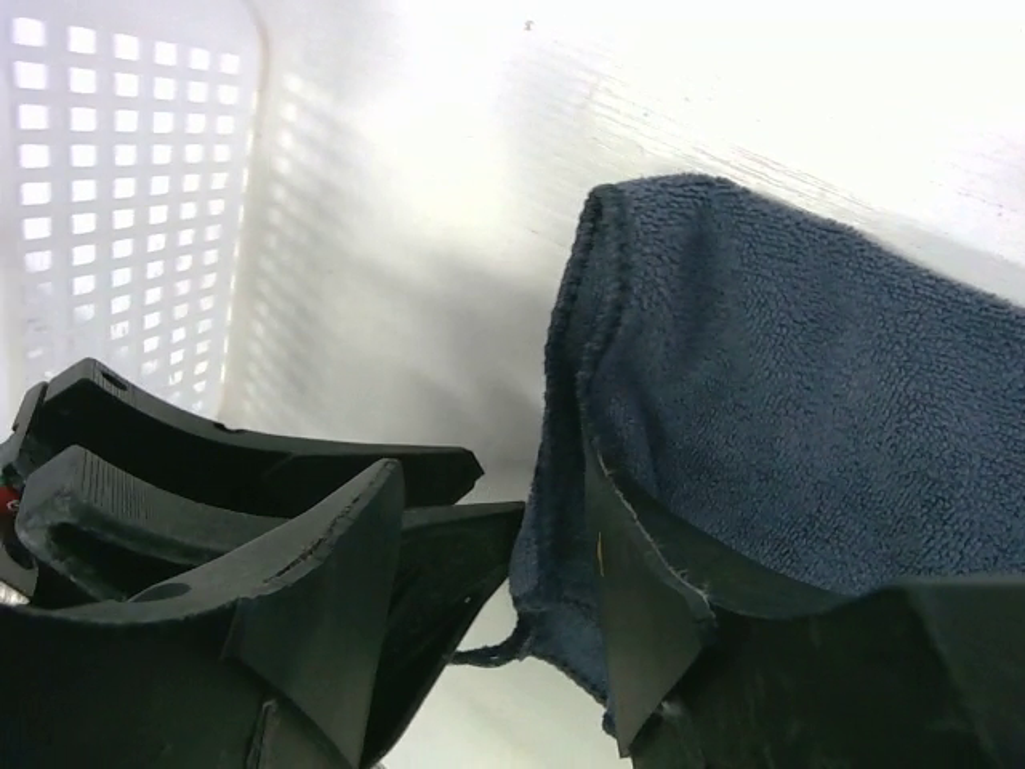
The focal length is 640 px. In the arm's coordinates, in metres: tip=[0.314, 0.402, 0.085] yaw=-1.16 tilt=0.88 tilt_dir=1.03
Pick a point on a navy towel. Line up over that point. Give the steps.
Navy towel: pixel (812, 396)
Where the gripper would land: (553, 444)
Error right in the picture ≈ 0.061 m
Error up in the picture ≈ 0.018 m
Picture right, in the arm's axes = (cos(yaw), sin(yaw)) = (cos(-1.16), sin(-1.16)) = (0.399, -0.917)
Picture up, in the arm's axes = (-sin(yaw), cos(yaw)) = (0.917, 0.399)
Move = error right × picture right + error up × picture up = 0.061 × (0.399, -0.917) + 0.018 × (0.917, 0.399) = (0.041, -0.049) m
New position = tip + move = (0.314, 0.402) + (0.041, -0.049) = (0.355, 0.353) m
Length of the move = √(0.041² + (-0.049)²) = 0.064 m
Lined up to begin with (within 0.02 m)? 0.064 ≥ 0.02, so no
